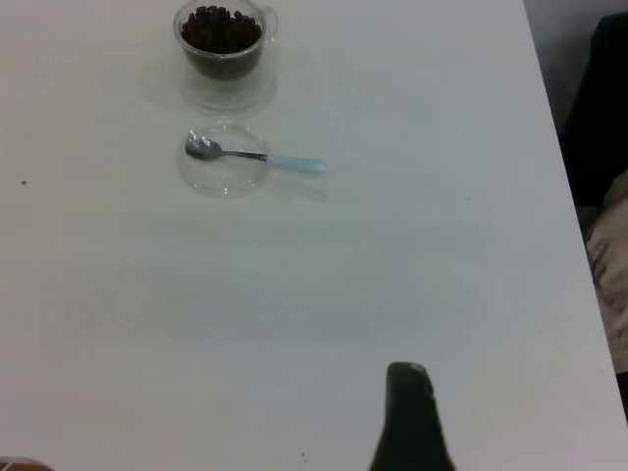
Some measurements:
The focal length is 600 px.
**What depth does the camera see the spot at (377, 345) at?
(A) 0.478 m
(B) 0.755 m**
(A) 0.478 m

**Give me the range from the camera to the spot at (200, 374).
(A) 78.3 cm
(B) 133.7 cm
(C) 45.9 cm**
(C) 45.9 cm

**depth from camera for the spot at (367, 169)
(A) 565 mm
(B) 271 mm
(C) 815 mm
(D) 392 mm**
(A) 565 mm

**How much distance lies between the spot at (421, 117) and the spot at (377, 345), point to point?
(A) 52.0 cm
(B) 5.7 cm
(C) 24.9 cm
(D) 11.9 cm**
(C) 24.9 cm

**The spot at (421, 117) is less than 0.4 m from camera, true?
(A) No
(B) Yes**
(A) No

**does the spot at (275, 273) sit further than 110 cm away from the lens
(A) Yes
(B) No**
(B) No

